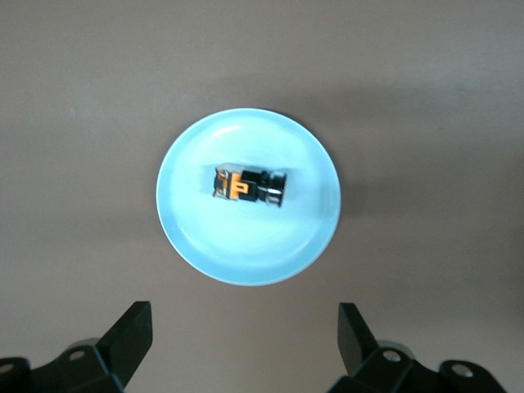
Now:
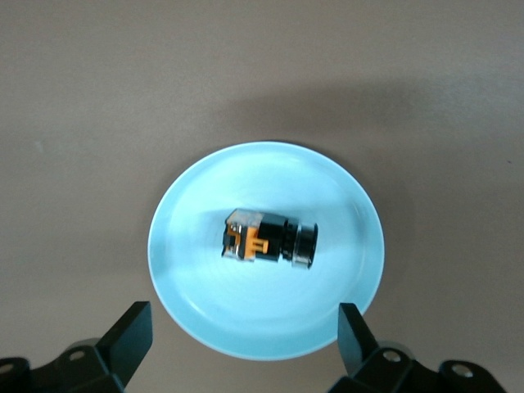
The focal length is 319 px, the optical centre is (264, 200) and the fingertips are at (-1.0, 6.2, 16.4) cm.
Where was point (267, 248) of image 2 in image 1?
[247, 189]
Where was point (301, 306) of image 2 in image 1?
[276, 242]
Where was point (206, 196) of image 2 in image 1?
[202, 152]
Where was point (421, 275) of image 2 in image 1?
[372, 219]
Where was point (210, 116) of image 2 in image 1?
[205, 89]
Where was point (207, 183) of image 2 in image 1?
[203, 142]
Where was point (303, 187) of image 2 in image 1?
[278, 147]
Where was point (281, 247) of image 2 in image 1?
[257, 189]
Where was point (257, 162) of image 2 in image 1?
[242, 125]
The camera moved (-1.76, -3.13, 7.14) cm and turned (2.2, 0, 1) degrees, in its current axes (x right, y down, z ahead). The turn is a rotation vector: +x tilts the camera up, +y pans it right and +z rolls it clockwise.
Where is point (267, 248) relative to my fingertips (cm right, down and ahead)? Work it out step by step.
Same point in image 1: (247, 189)
Lens distortion: small
Without the rotation = (247, 189) rotated by (-2.2, 0, -1) degrees = (247, 202)
Parallax in y = 202 - 248 = -46 px
Pixels from centre = 202 - 200 = 2 px
Depth = (focal length × move down - pixels from centre × move ahead) / parallax = (319 × (-3.13) - 2 × 7.14) / (-46) = (-998.47 - 14.28) / (-46) = -1012.75 / (-46) = 22.0 cm
Right of the camera = (x - centre x) × depth / focal length = (267 - 264) × 22.0 / 319 = 0.2 cm
Down from the camera = (y - centre y) × depth / focal length = (248 - 200) × 22.0 / 319 = 3.3 cm
Offset = (right, down, depth) - fingertips = (0.2, 3.3, 22.0) - (-1.0, 6.2, 16.4) = (1.2, -2.9, 5.6) cm
Between the fingers? no
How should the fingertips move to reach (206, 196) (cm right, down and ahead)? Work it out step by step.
Same point in image 1: (202, 152)
Lens distortion: small
Without the rotation = (202, 152) rotated by (-2.2, 0, -1) degrees = (202, 166)
Parallax in y = 166 - 196 = -30 px
Pixels from centre = 166 - 200 = -34 px
Depth = (focal length × move down - pixels from centre × move ahead) / parallax = (319 × (-3.13) - (-34) × 7.14) / (-30) = (-998.47 - (-242.76)) / (-30) = -755.71 / (-30) = 25.2 cm
Right of the camera = (x - centre x) × depth / focal length = (206 - 264) × 25.2 / 319 = -4.6 cm
Down from the camera = (y - centre y) × depth / focal length = (196 - 200) × 25.2 / 319 = -0.3 cm
Offset = (right, down, depth) - fingertips = (-4.6, -0.3, 25.2) - (-1.0, 6.2, 16.4) = (-3.6, -6.5, 8.8) cm
Between the fingers? no
